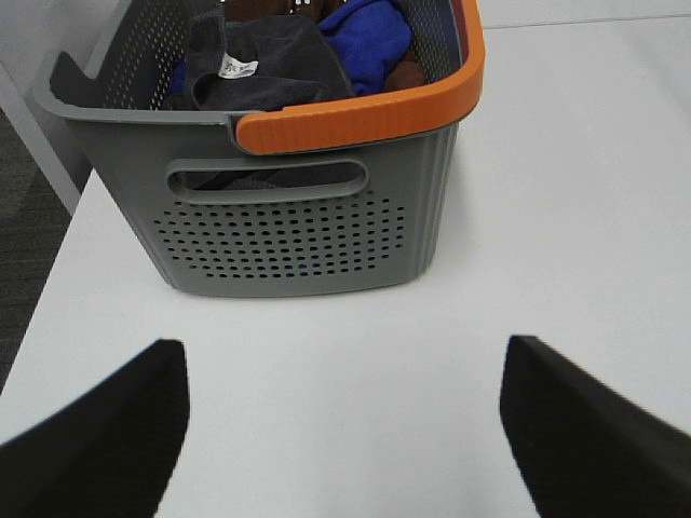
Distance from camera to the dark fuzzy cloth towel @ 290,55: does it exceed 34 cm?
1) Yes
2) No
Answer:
1)
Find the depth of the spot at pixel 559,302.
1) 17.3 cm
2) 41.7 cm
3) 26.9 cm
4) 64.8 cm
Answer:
2)
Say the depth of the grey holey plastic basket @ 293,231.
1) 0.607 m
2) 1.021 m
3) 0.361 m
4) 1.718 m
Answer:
3)
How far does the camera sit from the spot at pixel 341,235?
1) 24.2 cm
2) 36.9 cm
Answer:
2)
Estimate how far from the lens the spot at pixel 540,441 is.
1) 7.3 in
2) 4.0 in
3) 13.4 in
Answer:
2)
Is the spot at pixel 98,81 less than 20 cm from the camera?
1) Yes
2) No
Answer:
2)
